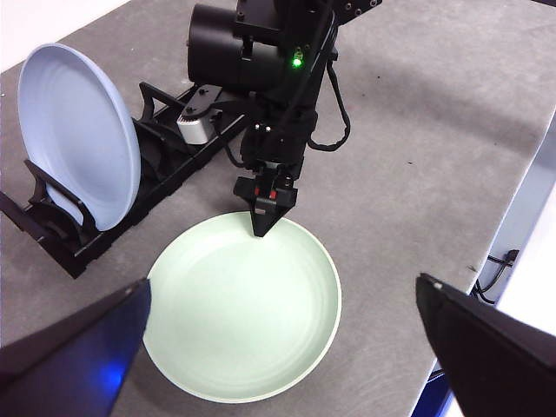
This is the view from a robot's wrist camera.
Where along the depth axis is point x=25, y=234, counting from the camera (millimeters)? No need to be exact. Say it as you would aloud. Four hundred seventy-seven millimetres
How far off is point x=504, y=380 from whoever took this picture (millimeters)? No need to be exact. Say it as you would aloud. Ninety millimetres
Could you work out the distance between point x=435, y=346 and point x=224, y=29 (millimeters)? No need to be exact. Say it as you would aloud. Two hundred fifty-eight millimetres
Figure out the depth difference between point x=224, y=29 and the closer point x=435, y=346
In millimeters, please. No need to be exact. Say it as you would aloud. One hundred seventy millimetres
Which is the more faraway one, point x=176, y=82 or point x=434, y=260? Point x=176, y=82
